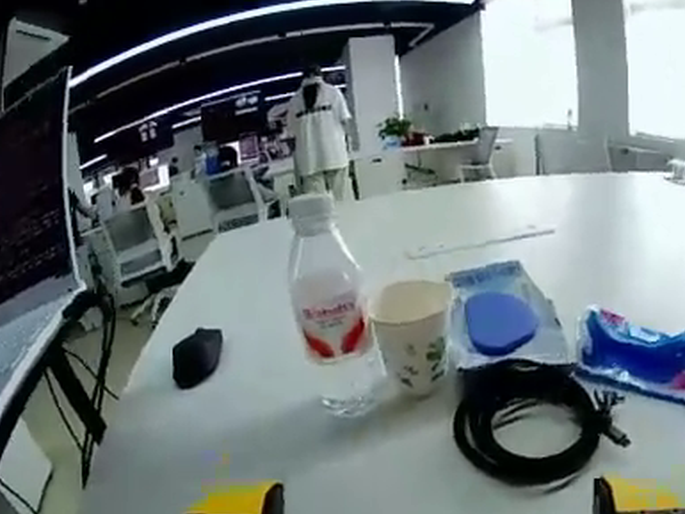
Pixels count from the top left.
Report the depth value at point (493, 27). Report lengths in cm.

Approximately 383.7cm.

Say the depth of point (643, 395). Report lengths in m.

That's 0.220m.

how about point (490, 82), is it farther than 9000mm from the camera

No.

